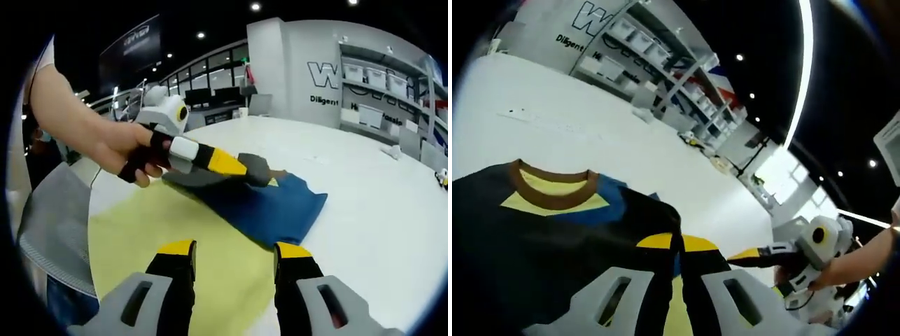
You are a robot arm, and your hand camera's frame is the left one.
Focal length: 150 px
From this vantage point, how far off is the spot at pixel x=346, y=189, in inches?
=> Approximately 10.2 in
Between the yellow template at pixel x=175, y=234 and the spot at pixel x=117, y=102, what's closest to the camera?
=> The yellow template at pixel x=175, y=234
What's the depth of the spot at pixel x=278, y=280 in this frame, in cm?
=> Approximately 6.7 cm
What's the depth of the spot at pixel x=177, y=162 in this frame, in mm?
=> Approximately 183 mm
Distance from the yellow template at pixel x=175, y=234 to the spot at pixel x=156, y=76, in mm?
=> Approximately 6864 mm
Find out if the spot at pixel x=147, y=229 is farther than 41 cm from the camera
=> Nope
